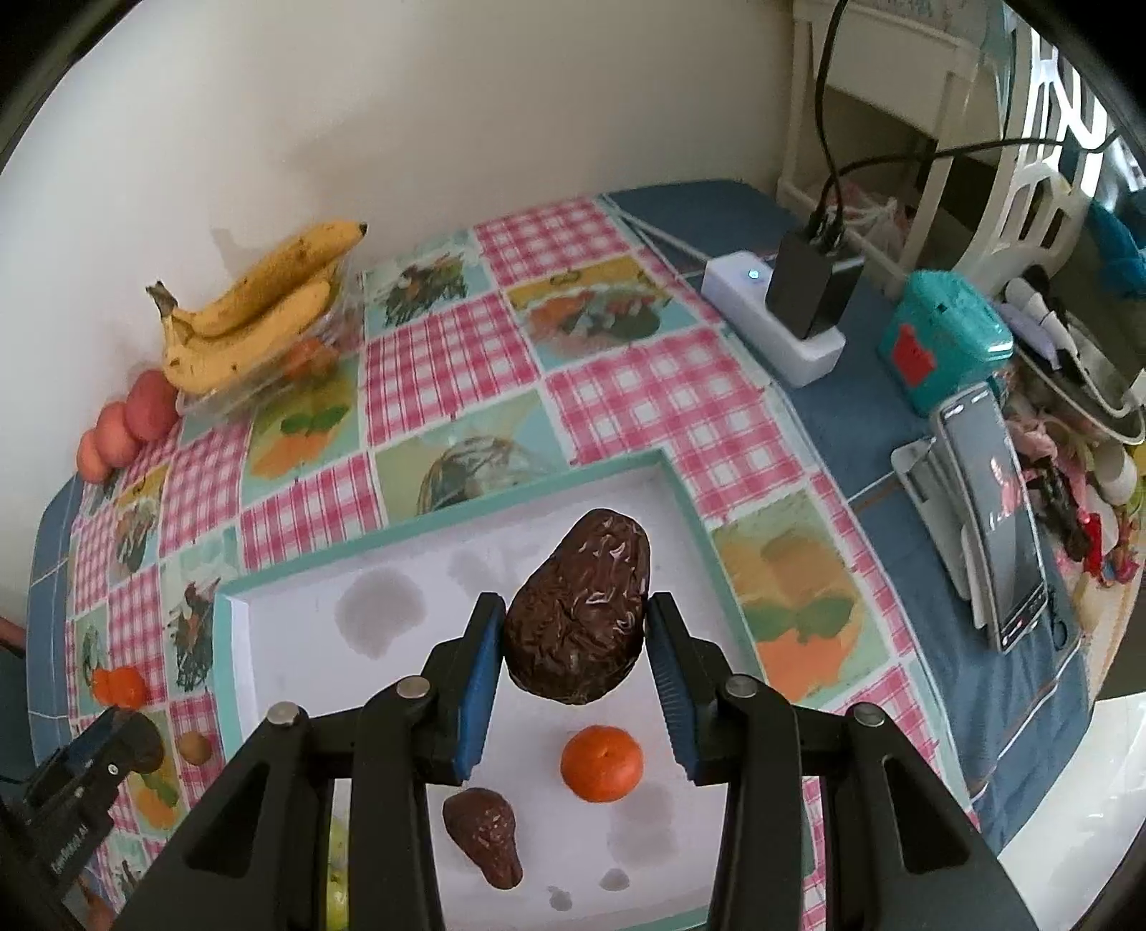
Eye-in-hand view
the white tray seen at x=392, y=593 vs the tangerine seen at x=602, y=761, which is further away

I think the white tray.

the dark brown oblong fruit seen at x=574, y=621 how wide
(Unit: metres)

About 0.033 metres, judging by the image.

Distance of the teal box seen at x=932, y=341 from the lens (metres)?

Roughly 0.206 metres.

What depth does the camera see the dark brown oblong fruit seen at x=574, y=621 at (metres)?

It's 0.105 metres away.

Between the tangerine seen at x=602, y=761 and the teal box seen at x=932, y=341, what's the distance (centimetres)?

Somewhere around 31.6 centimetres.

